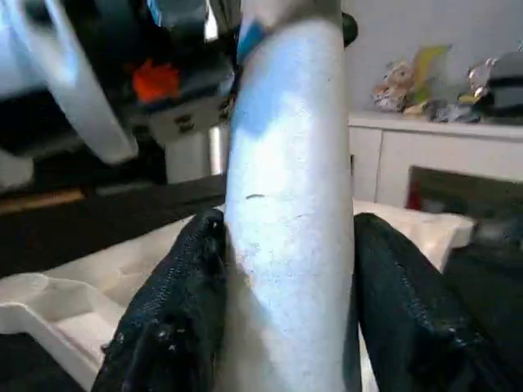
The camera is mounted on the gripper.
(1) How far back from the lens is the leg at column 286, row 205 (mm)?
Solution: 87 millimeters or so.
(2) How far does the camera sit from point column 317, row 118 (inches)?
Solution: Estimated at 3.8 inches.
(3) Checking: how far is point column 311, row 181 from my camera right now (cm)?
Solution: Around 9.0 centimeters.
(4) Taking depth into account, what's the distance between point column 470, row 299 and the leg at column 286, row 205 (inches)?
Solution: Roughly 16.8 inches.
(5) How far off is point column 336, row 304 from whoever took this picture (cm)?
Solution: 8.1 centimeters.
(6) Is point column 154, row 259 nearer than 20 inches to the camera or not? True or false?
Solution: true
